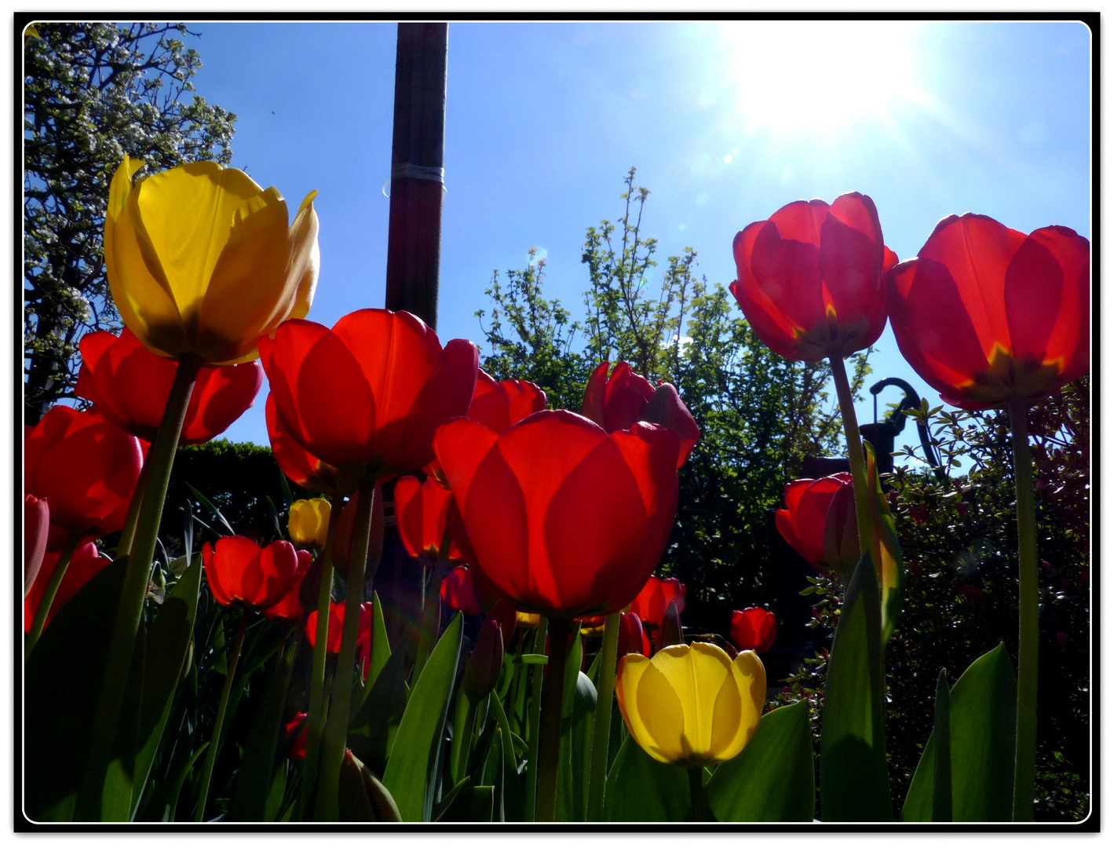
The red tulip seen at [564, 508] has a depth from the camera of 29.6 centimetres.
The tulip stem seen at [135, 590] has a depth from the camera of 30.7 centimetres.
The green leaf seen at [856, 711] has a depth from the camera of 33.6 centimetres.
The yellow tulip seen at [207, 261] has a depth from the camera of 33.4 centimetres.
